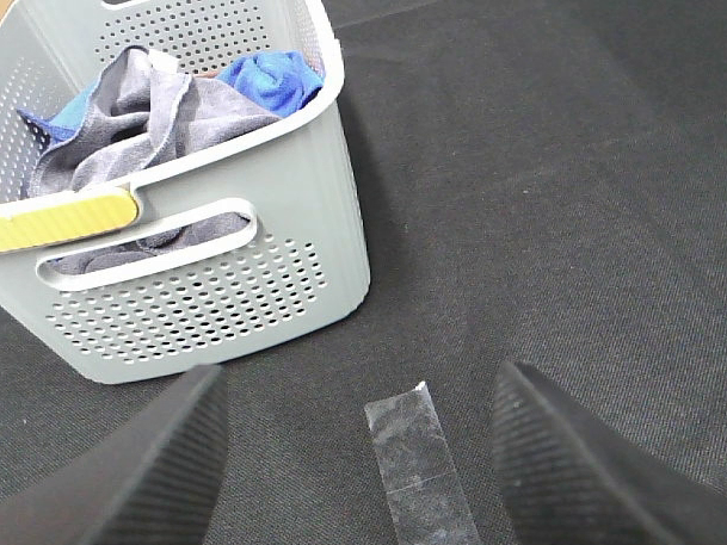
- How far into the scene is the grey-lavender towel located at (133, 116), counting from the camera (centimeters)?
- 46.1 centimeters
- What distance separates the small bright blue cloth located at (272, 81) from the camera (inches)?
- 19.8 inches
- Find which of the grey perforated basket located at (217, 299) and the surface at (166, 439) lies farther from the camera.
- the grey perforated basket located at (217, 299)
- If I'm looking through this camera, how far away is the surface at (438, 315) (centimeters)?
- 44.1 centimeters
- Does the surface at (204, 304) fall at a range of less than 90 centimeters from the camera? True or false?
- true
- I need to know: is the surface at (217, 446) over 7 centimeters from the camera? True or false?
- true
